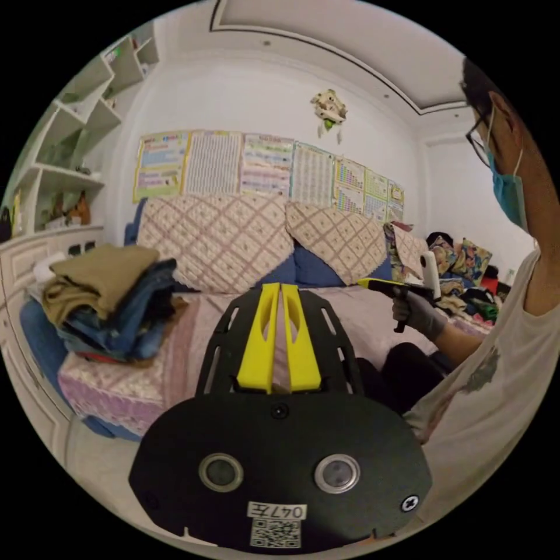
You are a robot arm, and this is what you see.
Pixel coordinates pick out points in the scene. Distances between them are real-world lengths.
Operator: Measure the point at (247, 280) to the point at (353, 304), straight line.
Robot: Approximately 1.36 m.
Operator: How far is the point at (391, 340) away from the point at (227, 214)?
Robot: 2.35 m
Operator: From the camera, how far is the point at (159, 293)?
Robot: It's roughly 1.08 m from the lens.
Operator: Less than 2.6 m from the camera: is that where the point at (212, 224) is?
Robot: Yes
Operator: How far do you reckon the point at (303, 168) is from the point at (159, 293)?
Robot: Just about 3.29 m.
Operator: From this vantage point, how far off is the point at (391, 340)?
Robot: It's roughly 1.27 m from the lens.
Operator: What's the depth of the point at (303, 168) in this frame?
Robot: 2.81 m.
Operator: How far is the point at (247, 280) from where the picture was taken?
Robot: About 2.00 m.
